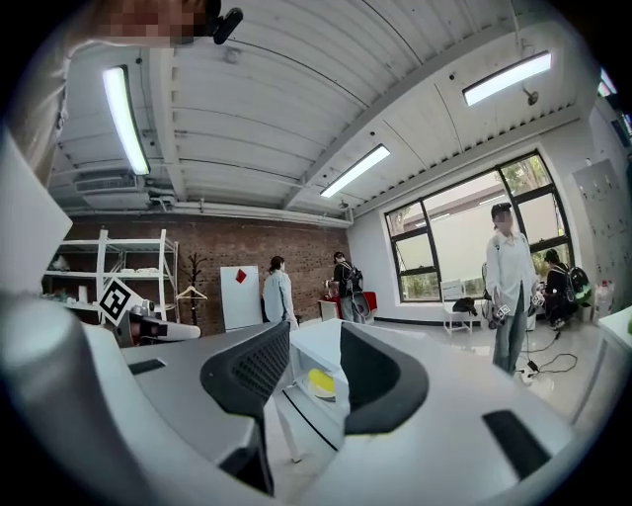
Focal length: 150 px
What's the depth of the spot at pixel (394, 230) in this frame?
339 centimetres

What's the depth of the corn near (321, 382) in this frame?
45 centimetres

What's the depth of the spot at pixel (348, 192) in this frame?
305 centimetres

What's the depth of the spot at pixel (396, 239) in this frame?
334 centimetres

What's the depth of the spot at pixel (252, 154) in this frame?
174 centimetres

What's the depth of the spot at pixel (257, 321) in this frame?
193 centimetres

